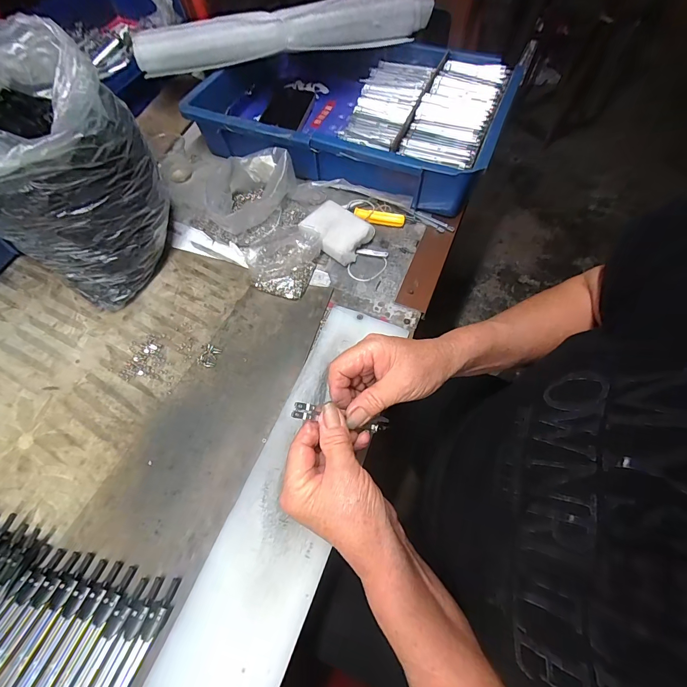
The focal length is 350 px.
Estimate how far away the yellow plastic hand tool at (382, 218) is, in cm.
46.7
